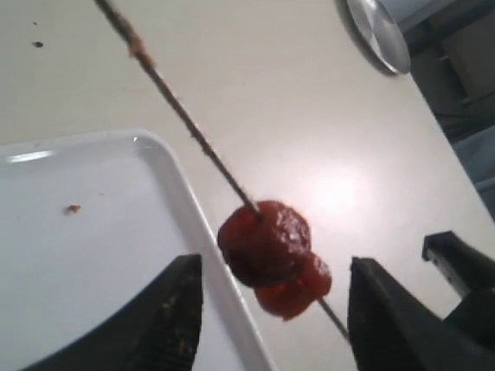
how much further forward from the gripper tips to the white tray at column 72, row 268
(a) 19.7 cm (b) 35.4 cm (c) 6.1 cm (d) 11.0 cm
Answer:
d
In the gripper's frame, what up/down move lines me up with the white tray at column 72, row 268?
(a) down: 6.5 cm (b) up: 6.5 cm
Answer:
a
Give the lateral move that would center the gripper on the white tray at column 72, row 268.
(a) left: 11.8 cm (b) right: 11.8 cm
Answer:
a
